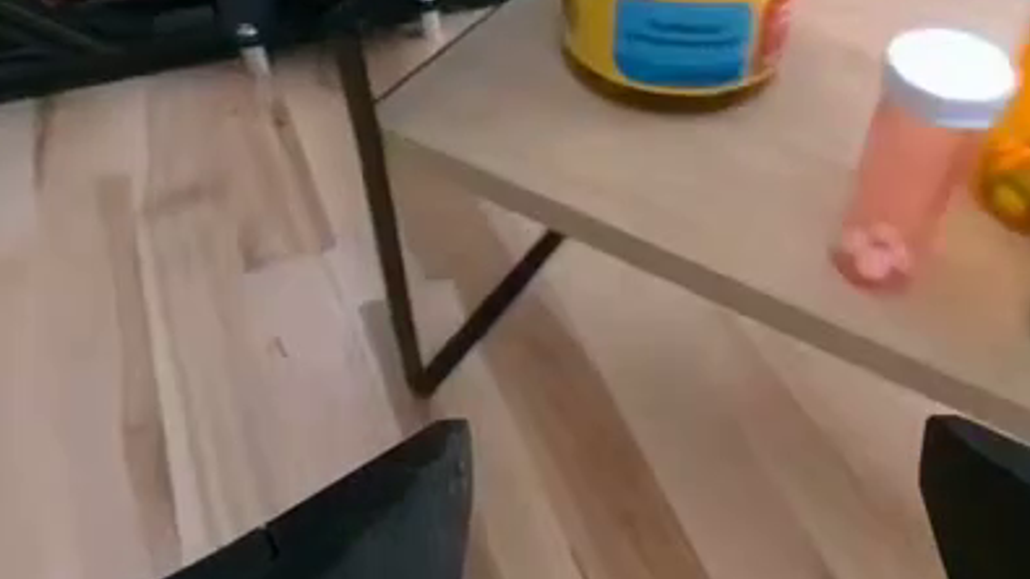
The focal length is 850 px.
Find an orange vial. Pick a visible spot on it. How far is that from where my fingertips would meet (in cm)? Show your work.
Where the fingertips would meet: pixel (712, 451), depth: about 10.9 cm
Orange vial: pixel (953, 82), depth: about 18.3 cm
Ahead = object depth - fingertip depth = 18.3 - 10.9 = 7.4 cm
Right of the fingertips: about 5.9 cm
Down from the fingertips: about -6.7 cm
Straight-line distance = sqrt(ahead^2 + right^2 + down^2) = sqrt(7.4^2 + 5.9^2 + (-6.7)^2) = 11.6 cm
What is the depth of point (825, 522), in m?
0.337
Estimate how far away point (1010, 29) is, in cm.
30.4
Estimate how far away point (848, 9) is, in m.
0.305
